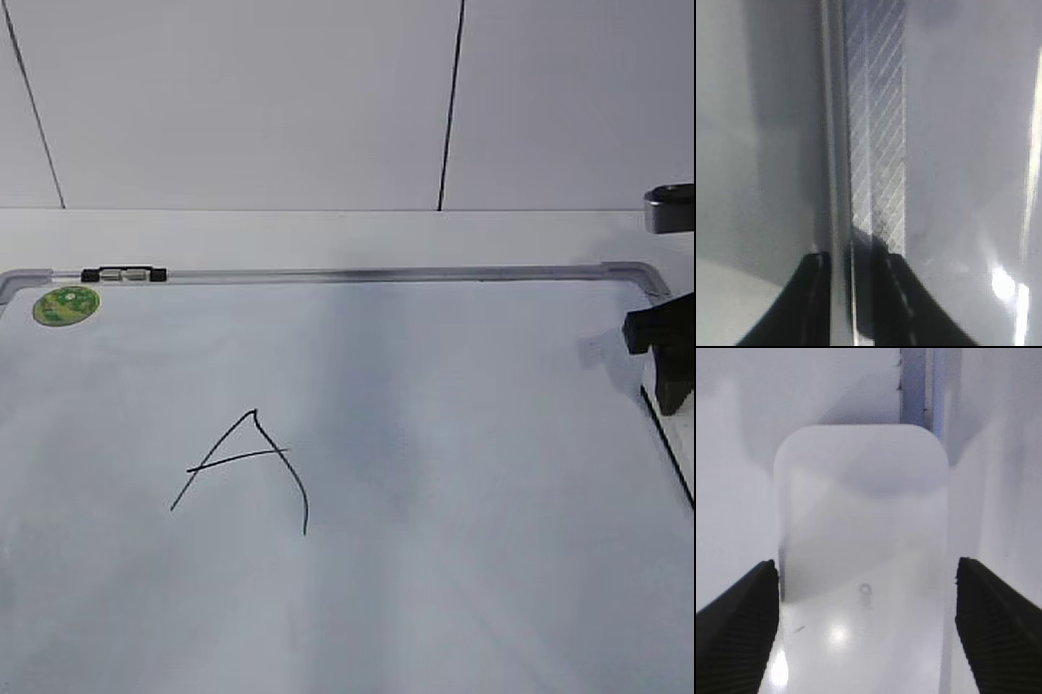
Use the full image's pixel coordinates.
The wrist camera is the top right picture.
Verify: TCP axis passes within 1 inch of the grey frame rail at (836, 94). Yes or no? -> No.
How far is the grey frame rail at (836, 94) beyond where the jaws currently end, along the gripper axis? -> That'd be 0.6 inches.
